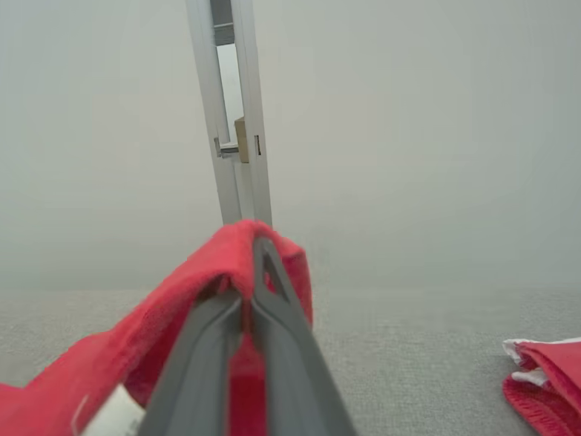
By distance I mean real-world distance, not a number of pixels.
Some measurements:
- the point at (575, 126) → the point at (30, 120) length: 37.0 inches
- the point at (412, 148) → the point at (525, 399) length: 17.4 inches
- the point at (528, 56) → the point at (107, 51) length: 26.2 inches
- range to the point at (525, 399): 10.6 inches
- camera range to the point at (30, 120): 25.0 inches
- range to the point at (575, 126): 24.5 inches
- viewer distance to the point at (412, 148): 25.2 inches
